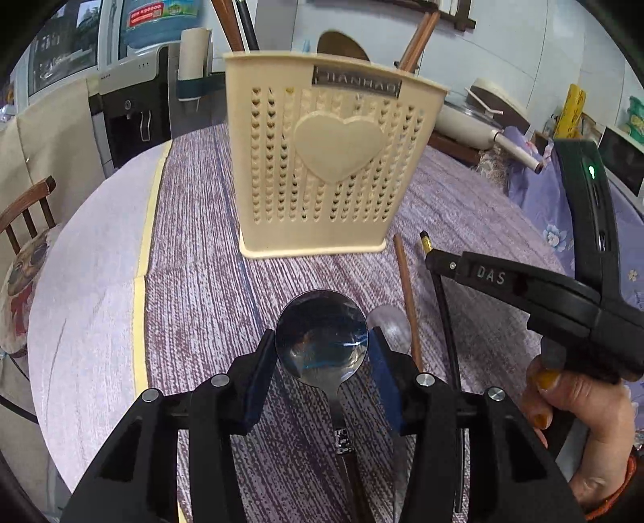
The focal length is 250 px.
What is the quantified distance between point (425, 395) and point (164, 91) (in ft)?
2.670

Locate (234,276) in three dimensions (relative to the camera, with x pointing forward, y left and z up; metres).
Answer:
(0.184, 0.068, -0.004)

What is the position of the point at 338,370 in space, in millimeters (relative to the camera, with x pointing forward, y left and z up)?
(109, -7, -47)

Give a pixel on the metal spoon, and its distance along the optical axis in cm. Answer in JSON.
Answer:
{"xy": [321, 340], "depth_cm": 11.3}

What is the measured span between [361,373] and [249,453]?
0.085 m

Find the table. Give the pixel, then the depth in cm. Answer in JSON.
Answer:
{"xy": [201, 306], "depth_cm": 16.2}

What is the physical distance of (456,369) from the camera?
0.149 metres

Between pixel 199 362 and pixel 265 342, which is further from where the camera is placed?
pixel 199 362

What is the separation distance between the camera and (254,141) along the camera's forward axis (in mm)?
125

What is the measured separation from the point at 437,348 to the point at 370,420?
75 millimetres

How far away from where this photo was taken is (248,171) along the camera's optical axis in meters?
0.140

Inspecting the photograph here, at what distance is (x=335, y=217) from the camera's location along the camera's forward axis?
185 mm

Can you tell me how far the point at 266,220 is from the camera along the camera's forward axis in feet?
0.574

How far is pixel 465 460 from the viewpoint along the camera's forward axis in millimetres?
106

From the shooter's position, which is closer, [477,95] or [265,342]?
[265,342]

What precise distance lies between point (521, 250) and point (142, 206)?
508 mm

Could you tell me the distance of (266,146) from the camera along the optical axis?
0.130 metres

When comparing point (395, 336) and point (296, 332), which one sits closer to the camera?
point (296, 332)

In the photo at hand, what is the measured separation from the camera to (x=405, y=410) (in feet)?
0.212
